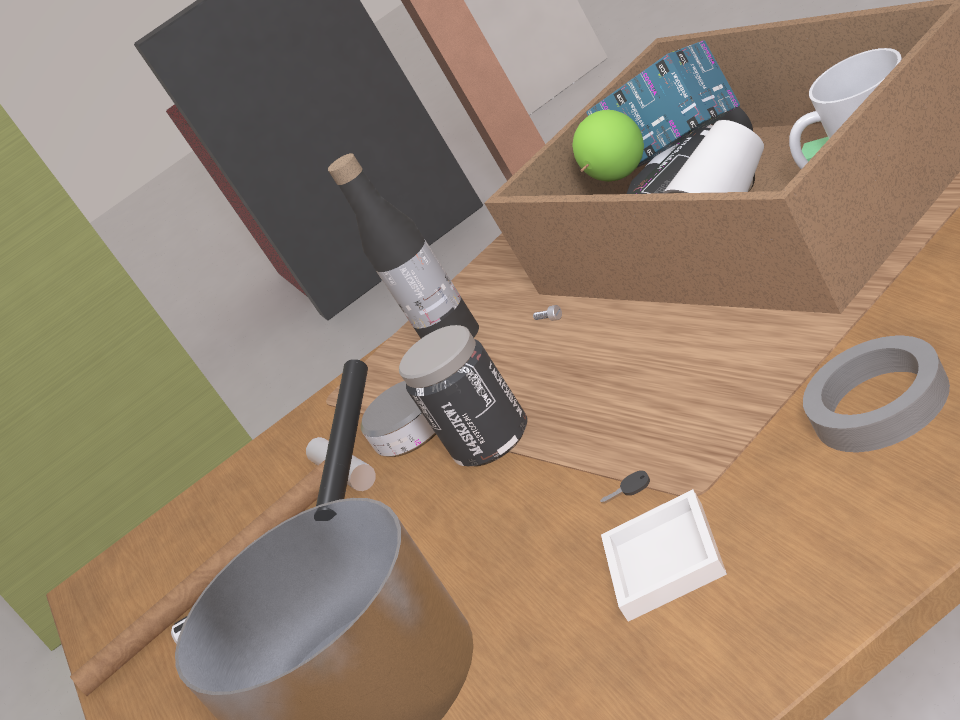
From where the camera sits, does the can seen at (395, 423) lie nearer than the spot at pixel (503, 714)? (Y/N)
N
Is the bolt seen at (549, 313) nearer the camera than the spot at pixel (604, 577) is? (Y/N)
N
The spot at pixel (838, 383) and the box seen at (673, 98): which one is nearer to the camera?
The spot at pixel (838, 383)
Tell me how far it is between the box seen at (673, 98) and the spot at pixel (604, 577). Answer in feet.
1.8 feet
From this vantage point, how far off is the jar seen at (463, 396), in feet?
4.3 feet
closest to cam between the spot at pixel (96, 567) and the spot at pixel (181, 634)?
The spot at pixel (181, 634)
From this vantage point, how far off is the spot at pixel (14, 704), in feet?
9.8 feet
